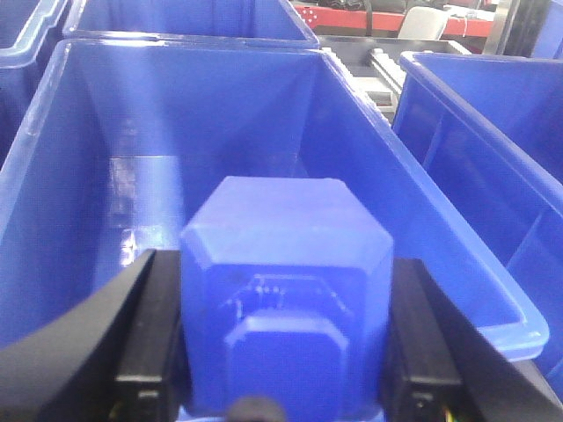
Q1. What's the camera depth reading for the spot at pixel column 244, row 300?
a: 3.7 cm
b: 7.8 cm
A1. b

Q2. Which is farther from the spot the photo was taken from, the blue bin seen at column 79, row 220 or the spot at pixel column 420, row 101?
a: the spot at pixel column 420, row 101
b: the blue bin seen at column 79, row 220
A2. a

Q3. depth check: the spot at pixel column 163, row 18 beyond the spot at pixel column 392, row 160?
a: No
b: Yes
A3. b

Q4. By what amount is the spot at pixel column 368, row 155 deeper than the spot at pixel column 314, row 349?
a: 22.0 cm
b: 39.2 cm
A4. b

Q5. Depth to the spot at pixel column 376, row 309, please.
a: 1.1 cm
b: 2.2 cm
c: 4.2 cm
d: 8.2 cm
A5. d

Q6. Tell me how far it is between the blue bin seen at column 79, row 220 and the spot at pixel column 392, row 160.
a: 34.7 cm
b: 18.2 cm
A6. a

